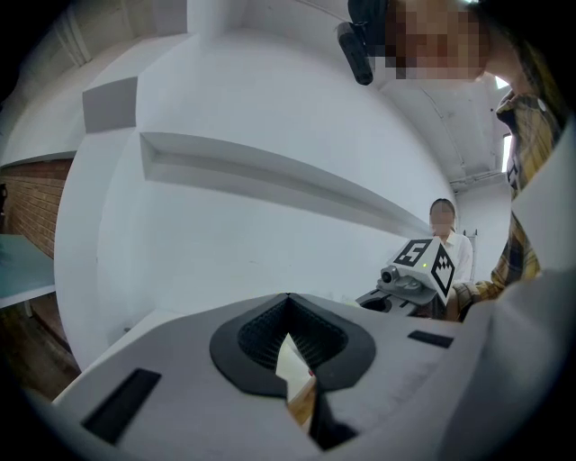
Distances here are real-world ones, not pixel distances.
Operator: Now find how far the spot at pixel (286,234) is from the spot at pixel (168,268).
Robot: roughly 21.3 inches
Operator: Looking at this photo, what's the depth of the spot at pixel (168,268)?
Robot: roughly 17.6 inches
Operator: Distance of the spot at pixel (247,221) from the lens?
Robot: roughly 22.5 inches
